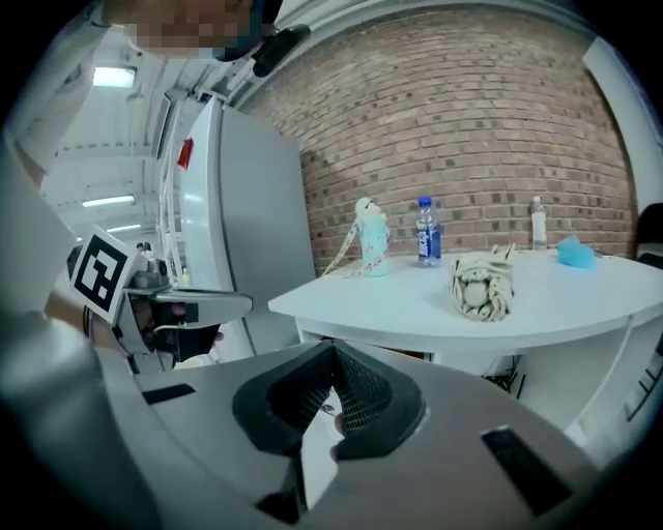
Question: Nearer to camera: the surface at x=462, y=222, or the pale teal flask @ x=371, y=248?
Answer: The pale teal flask @ x=371, y=248 is closest.

